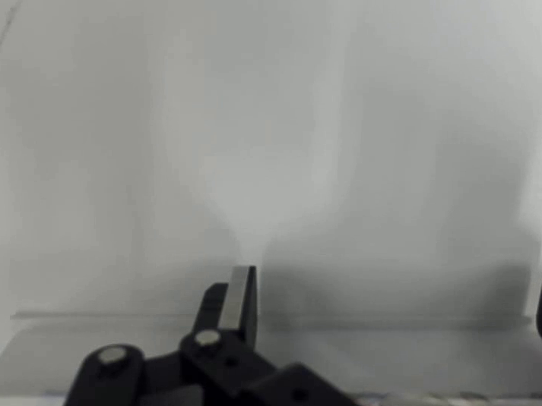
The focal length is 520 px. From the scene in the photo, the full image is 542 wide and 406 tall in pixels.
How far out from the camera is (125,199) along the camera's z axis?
158 mm

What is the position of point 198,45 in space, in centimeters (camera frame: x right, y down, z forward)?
(-2.0, -4.3, 14.4)

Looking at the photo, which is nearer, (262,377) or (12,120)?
(262,377)

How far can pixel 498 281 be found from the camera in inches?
6.32

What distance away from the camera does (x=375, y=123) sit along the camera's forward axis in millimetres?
148

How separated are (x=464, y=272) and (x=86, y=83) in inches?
4.93

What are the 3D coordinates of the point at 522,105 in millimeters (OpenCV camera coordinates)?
(71, -28, 145)

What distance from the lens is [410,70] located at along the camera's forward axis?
14.4 cm

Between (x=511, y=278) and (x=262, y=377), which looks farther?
(x=511, y=278)

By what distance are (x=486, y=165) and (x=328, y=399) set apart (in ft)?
0.309

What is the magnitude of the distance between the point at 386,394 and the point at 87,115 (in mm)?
116

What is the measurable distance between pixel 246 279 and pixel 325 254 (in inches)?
1.08

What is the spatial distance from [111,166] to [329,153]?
0.064 meters

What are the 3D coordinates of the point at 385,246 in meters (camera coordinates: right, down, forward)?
(0.036, 0.013, 0.159)

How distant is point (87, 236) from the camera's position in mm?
162

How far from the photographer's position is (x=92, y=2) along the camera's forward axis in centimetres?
14.2

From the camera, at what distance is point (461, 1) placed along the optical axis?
0.138 m

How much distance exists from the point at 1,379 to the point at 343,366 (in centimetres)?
9.9

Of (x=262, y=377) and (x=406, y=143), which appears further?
(x=406, y=143)

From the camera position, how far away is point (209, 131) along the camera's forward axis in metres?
0.151

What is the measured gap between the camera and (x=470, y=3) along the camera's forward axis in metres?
0.138
